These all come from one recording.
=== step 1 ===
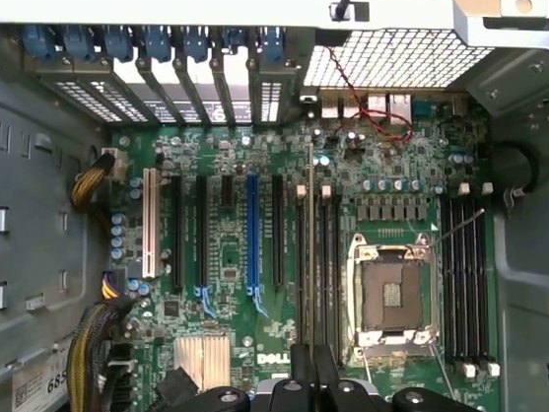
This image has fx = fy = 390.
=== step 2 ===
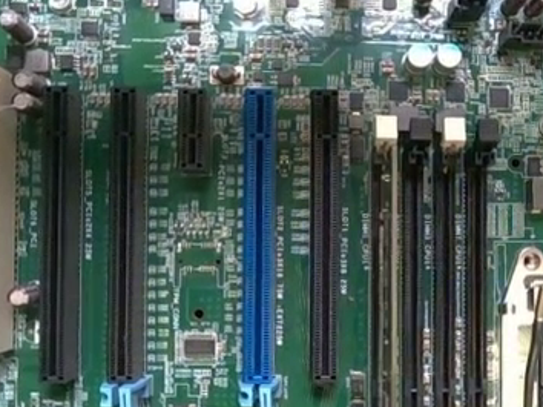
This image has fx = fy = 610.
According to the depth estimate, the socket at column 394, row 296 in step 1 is thirty-three centimetres from the camera.
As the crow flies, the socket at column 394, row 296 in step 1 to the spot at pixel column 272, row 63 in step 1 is twenty-two centimetres.
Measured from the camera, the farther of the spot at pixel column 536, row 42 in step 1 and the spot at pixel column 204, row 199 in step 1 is the spot at pixel column 204, row 199 in step 1.
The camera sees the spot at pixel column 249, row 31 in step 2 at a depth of twenty centimetres.
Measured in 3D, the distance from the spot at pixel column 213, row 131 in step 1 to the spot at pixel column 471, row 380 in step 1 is thirty-one centimetres.
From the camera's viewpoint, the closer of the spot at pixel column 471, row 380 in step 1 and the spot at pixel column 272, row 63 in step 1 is the spot at pixel column 272, row 63 in step 1.
